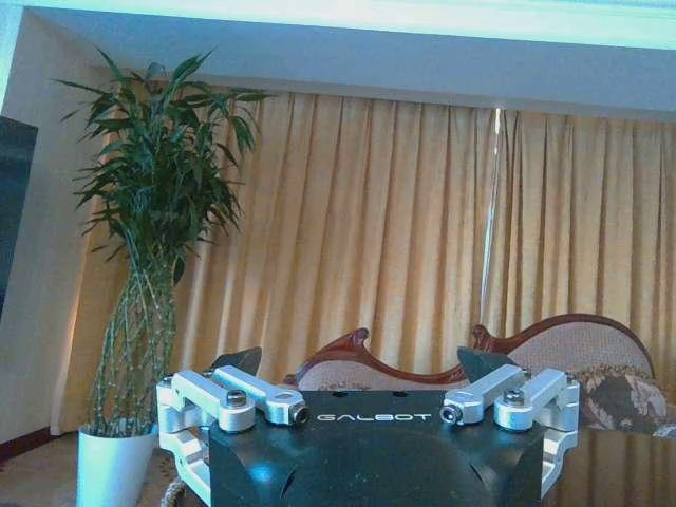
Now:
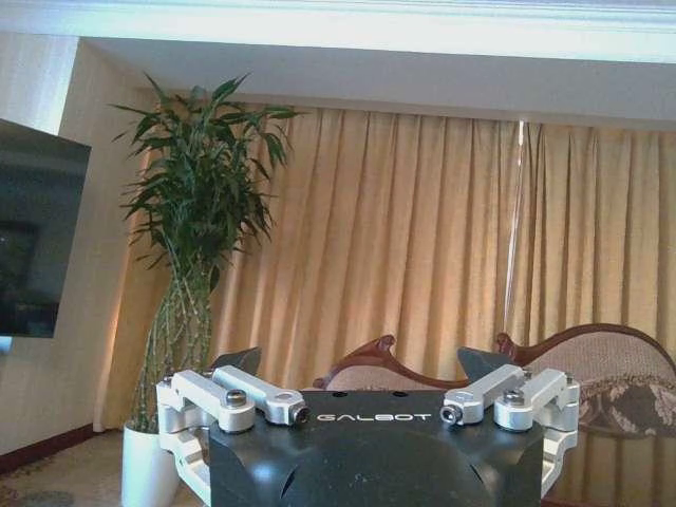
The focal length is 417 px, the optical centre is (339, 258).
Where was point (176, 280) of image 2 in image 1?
[136, 273]
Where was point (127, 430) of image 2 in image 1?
[82, 434]
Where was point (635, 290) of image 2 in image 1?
[609, 280]
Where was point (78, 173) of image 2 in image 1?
[25, 157]
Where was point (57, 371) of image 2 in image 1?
[7, 372]
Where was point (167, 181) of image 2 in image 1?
[124, 166]
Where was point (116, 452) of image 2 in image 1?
[73, 458]
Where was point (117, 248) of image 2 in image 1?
[75, 240]
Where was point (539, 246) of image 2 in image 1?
[515, 236]
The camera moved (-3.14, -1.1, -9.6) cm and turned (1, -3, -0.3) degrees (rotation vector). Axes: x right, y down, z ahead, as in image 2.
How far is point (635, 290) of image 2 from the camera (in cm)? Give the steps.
Same point in image 1: (609, 280)
Lens distortion: small
Corrected for the turn = (609, 280) rotated by (-1, 3, 0.3) degrees = (641, 290)
Shift in x = 641 - 635 = 6 px, too small to triangulate
Estimated depth ~ 251.1 cm
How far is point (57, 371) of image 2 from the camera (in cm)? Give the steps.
Same point in image 1: (7, 372)
Lens distortion: small
Corrected for the turn = (7, 372) rotated by (-1, 3, 0.3) degrees = (39, 374)
Shift in x = 39 - 57 = -18 px
Pixels from centre = 39 - 339 = -300 px
Depth = (focal length * move right - pixels from centre * move ahead) / shift = (417 * (-3.14) - (-300) * (-9.6)) / (-18) = (-1309.38 - 2880) / (-18) = -4189.38 / (-18) = 232.7 cm
